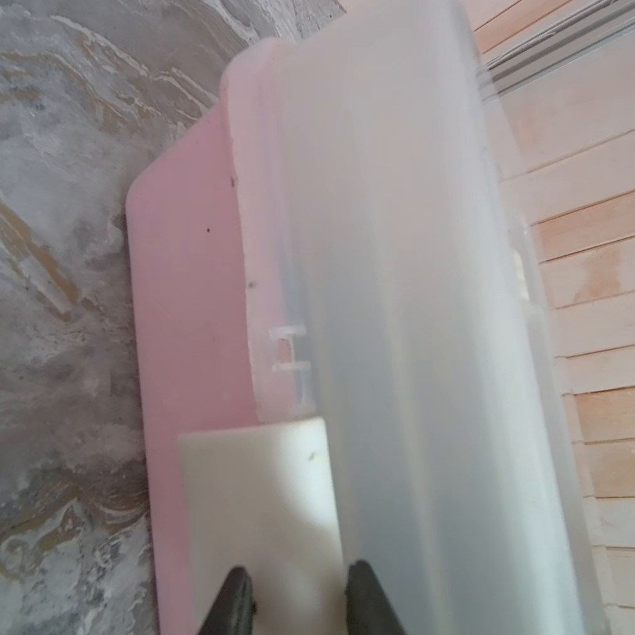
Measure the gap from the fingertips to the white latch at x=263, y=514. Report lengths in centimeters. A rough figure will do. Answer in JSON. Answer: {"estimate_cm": 2}
